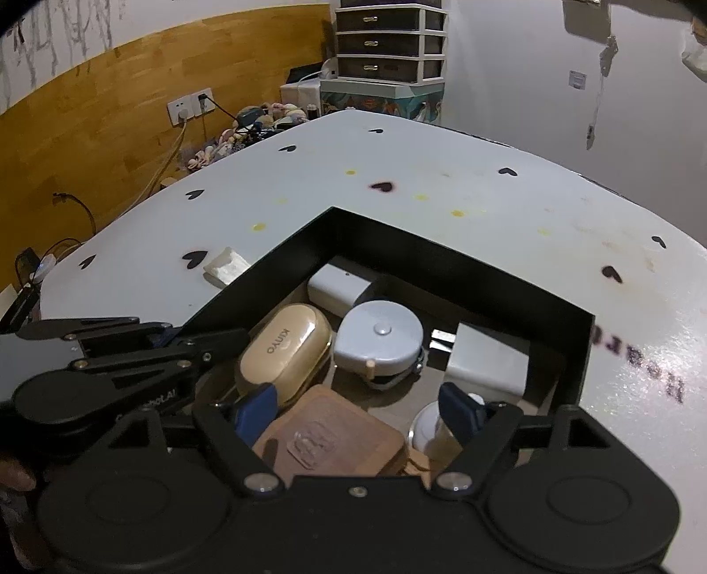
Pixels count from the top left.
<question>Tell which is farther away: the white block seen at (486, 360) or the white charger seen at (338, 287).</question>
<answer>The white charger.</answer>
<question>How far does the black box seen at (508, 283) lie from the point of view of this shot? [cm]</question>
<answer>18.8 centimeters.</answer>
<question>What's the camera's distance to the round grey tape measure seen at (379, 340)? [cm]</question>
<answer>20.3 centimeters.</answer>
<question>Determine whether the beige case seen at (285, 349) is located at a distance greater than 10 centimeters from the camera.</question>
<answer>Yep.</answer>
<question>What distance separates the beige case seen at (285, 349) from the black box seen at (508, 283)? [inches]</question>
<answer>5.6 inches.</answer>
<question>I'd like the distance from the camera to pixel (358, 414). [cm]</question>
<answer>16.9 centimeters.</answer>
